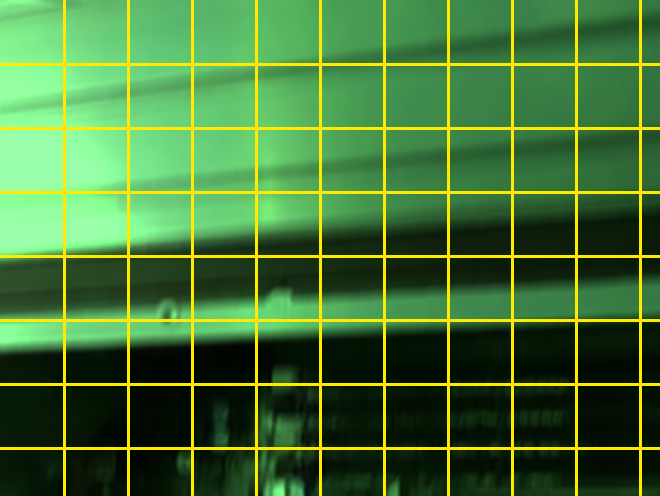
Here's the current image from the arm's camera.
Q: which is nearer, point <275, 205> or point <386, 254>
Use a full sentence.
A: When point <275, 205> and point <386, 254> are compared by distance to the camera, the closer is point <386, 254>.
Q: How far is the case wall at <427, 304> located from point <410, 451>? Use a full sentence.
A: The distance from the case wall at <427, 304> to point <410, 451> is 13.3 centimetres.
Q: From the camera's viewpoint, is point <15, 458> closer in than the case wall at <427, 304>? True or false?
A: false
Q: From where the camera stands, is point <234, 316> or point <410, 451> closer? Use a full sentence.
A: Of point <234, 316> and point <410, 451>, the lower depth value goes to point <234, 316>.
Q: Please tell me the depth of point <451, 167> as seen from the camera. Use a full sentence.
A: From where the picture was taken, point <451, 167> is about 31.6 centimetres away.
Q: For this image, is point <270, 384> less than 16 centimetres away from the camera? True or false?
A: false
